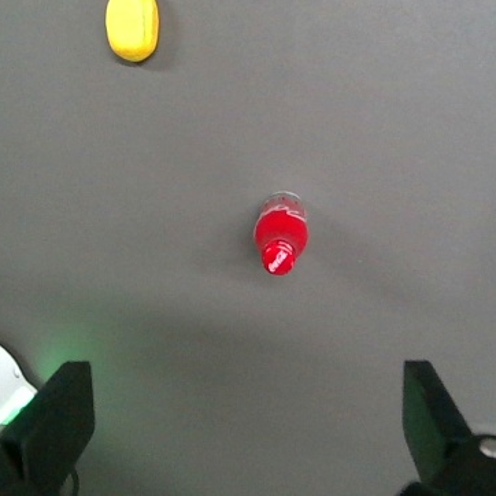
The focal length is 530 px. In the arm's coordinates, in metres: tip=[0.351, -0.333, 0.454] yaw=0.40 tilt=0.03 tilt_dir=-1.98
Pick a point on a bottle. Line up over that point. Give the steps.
Bottle: pixel (282, 224)
Spot straight below the gripper: (276, 177)
Error right in the image ≈ 0.008 m
Error up in the image ≈ -0.027 m
Image right, in the arm's axes = (cos(yaw), sin(yaw)) = (cos(0.40), sin(0.40)) = (0.921, 0.389)
Image up, in the arm's axes = (-sin(yaw), cos(yaw)) = (-0.389, 0.921)
Move = error right * image right + error up * image up = 0.008 * (0.921, 0.389) + (-0.027) * (-0.389, 0.921) = (0.018, -0.022) m
Goal = tip + move = (0.351, -0.333) + (0.018, -0.022) = (0.369, -0.355) m
Distance to move = sqrt(0.018^2 + (-0.022)^2) = 0.028 m
Lined up already (within 0.02 m)? 0.028 >= 0.02, so no
